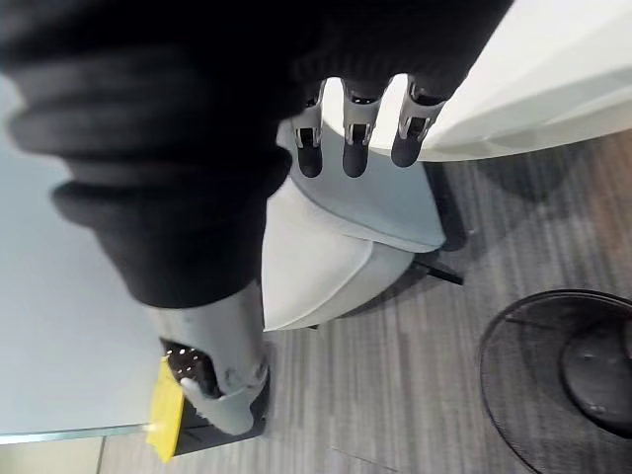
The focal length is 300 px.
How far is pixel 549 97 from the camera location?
0.090 metres

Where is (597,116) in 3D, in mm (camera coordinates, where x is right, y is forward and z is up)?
(83, 84, 38)

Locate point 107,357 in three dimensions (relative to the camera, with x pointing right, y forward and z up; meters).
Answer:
(-0.874, 1.305, -0.484)

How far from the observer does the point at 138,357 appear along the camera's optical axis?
4.487ft

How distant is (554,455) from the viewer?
19.73 inches

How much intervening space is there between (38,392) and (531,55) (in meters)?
1.658

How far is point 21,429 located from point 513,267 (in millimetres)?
1685

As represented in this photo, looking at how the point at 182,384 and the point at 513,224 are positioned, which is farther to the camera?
the point at 513,224

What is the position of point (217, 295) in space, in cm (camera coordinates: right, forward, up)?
(-1.9, 6.4, -1.0)

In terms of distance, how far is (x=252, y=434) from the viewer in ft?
4.297

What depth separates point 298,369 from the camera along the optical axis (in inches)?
46.18

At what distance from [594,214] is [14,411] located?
6.000 ft

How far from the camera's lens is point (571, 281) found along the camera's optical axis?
0.540 meters

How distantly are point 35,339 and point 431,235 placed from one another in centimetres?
152.4

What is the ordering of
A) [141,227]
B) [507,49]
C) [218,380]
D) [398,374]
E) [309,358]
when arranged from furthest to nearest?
[309,358]
[398,374]
[507,49]
[218,380]
[141,227]

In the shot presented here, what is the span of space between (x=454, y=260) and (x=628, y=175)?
33.6 centimetres

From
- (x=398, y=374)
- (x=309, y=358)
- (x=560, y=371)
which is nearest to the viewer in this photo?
(x=560, y=371)

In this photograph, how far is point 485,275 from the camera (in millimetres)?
663

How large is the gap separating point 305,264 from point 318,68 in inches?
19.68

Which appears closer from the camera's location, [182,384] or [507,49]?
[182,384]

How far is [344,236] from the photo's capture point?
49.4 centimetres

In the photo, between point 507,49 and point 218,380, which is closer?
point 218,380

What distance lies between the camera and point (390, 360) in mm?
811
